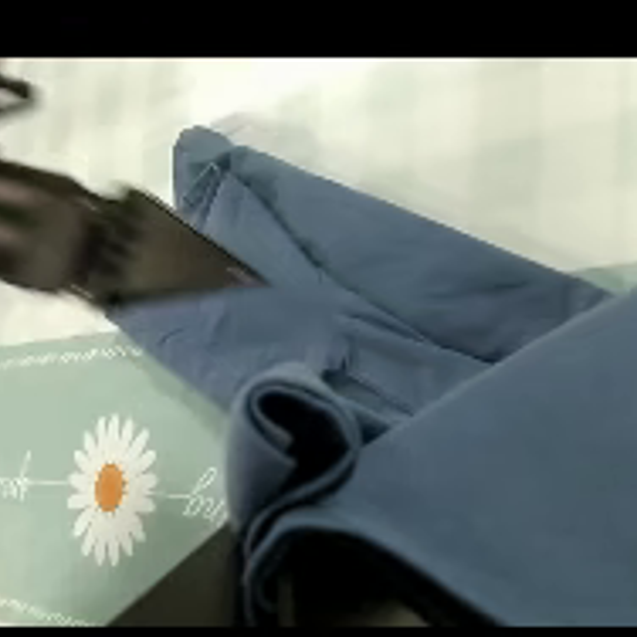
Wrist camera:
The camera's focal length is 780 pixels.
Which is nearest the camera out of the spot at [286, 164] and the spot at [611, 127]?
spot at [611, 127]
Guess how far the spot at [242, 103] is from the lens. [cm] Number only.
60.3
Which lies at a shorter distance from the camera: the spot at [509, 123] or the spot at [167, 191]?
spot at [509, 123]
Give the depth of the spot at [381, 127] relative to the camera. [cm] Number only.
51.3
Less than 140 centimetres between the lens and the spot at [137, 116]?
yes
